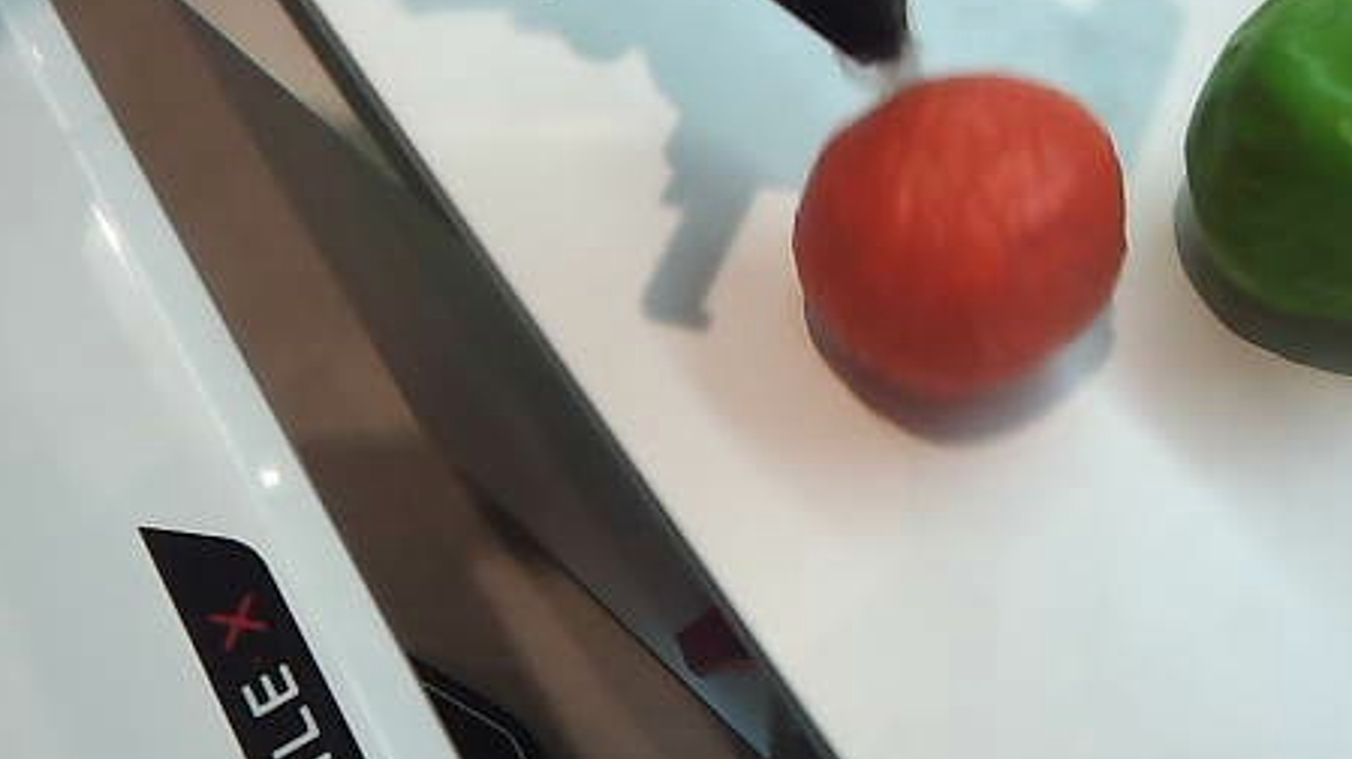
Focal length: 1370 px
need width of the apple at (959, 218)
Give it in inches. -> 2.8 inches
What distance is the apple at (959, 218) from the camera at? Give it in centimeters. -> 29.3 centimeters
